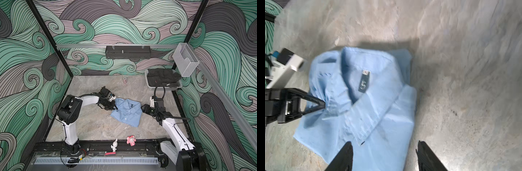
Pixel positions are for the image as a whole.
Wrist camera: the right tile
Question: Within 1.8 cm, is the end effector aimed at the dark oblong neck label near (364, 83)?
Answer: No.

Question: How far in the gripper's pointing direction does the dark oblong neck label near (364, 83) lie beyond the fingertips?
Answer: About 142 mm, forward only.

